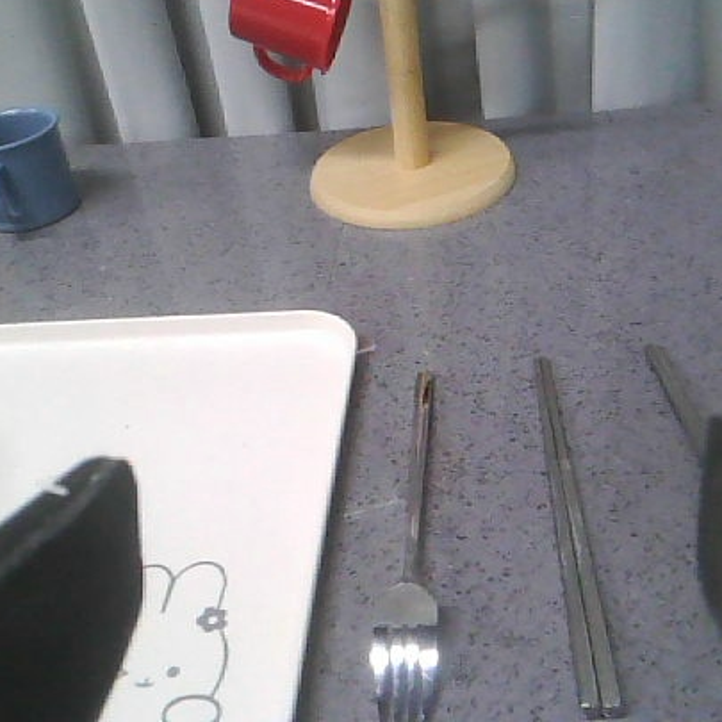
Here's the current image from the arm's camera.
Q1. Which side of the image should the tray seen at column 221, row 405 move toward to become horizontally centred?
A1. right

Q2. With the slim shiny metal utensil seen at column 598, row 685 as the destination, does the tray seen at column 221, row 405 travel closer to the camera or farther from the camera?
A2. closer

Q3. Looking at this image, is the slim shiny metal utensil seen at column 598, row 685 placed to the right or the left of the tray seen at column 221, row 405?
A3. right

Q4. Which vertical direction in image space decreases the gripper's distance from the slim shiny metal utensil seen at column 598, row 685?
A4. down

Q5. Starting from the tray seen at column 221, row 405, which way in the image do you go to reach the slim shiny metal utensil seen at column 598, row 685: up or down?
A5. down

